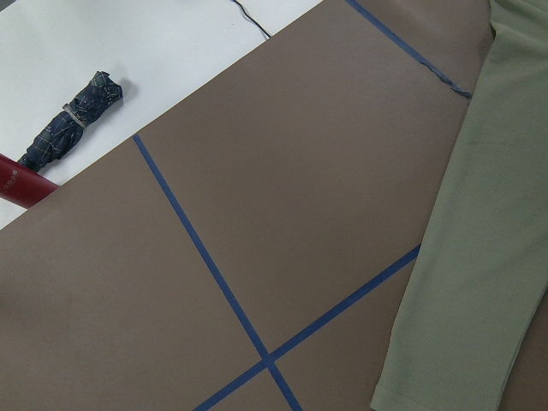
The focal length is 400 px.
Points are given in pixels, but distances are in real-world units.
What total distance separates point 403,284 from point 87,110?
651 mm

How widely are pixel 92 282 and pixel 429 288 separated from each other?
442 mm

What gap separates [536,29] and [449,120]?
17.8 centimetres

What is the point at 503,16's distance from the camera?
1.805 ft

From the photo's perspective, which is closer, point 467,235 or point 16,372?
point 467,235

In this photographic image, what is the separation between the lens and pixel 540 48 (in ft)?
1.716

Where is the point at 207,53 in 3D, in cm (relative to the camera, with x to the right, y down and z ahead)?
(-13.2, -30.6, 78.9)

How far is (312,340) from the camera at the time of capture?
46.3 centimetres

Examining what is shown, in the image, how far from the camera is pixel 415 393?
1.373 ft

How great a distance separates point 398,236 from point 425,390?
0.169 meters

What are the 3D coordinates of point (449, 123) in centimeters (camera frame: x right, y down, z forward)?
(22.7, -10.9, 51.8)

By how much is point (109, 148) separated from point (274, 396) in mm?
546

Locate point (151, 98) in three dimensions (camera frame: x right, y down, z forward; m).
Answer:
(-0.241, -0.213, 0.777)

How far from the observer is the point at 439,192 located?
488mm

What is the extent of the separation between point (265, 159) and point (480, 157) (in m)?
0.277

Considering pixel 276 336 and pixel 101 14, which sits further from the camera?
pixel 101 14

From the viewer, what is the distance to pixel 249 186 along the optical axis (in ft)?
1.812

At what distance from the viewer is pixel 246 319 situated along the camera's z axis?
48.8 cm

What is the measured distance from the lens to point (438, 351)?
1.402 feet

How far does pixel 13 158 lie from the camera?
31.41 inches

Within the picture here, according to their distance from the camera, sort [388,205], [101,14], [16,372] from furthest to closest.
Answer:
[101,14]
[16,372]
[388,205]

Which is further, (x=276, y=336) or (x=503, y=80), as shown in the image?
(x=503, y=80)

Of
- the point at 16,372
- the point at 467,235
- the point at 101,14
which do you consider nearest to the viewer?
the point at 467,235
